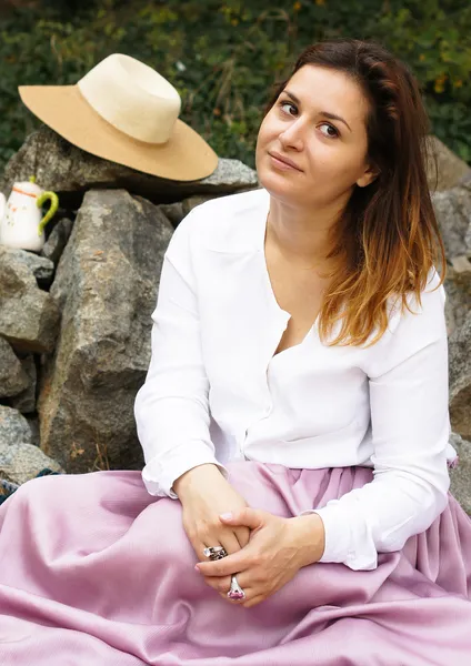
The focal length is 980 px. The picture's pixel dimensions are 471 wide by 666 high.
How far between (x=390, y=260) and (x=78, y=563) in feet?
3.28

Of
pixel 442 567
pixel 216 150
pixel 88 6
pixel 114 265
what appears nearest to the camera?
pixel 442 567

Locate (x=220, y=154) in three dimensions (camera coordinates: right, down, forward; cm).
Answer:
(-8, -96, 526)

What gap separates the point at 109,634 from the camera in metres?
2.04

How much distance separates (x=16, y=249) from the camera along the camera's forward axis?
3.73m

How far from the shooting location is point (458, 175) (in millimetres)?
5520

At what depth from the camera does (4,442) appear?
3.31 metres

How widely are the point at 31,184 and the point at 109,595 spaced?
2110 millimetres

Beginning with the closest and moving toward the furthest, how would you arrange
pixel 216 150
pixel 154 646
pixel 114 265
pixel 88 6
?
pixel 154 646 < pixel 114 265 < pixel 216 150 < pixel 88 6

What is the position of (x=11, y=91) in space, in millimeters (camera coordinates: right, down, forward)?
(-1298, -1401, 5688)

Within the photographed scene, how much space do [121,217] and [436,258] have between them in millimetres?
1614

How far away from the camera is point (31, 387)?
367 cm

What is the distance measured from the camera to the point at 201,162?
393 cm

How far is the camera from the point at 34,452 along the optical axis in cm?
317

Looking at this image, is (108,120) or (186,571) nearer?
(186,571)

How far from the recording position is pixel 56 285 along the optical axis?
12.1 ft

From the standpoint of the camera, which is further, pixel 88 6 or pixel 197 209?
pixel 88 6

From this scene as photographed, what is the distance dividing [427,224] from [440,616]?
35.8 inches

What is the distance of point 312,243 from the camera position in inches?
96.5

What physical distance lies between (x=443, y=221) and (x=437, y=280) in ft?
8.51

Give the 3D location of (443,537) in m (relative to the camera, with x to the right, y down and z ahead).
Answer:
(0.52, 0.51, 2.45)

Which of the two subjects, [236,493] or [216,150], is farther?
[216,150]

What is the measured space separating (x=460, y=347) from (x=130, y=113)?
4.95 feet
